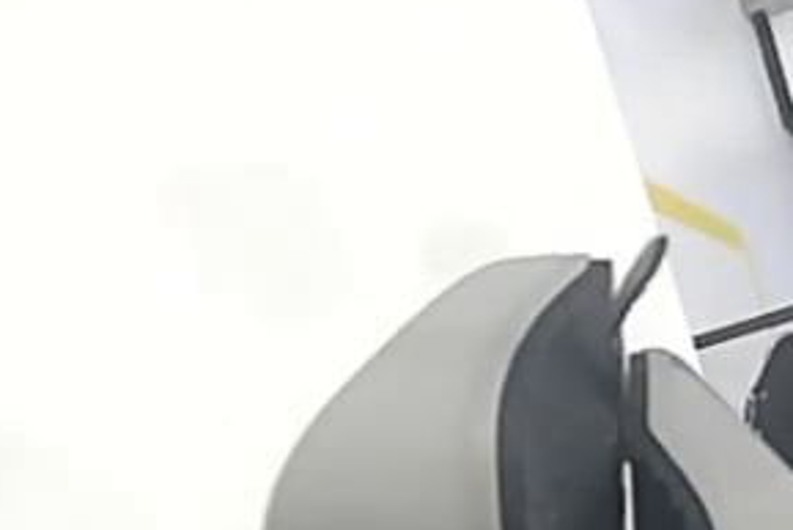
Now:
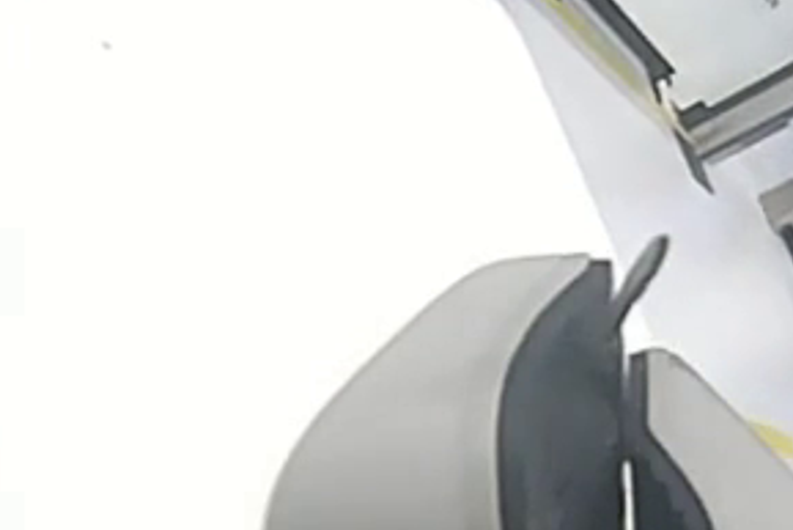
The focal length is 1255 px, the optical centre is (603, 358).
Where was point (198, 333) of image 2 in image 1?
[110, 41]
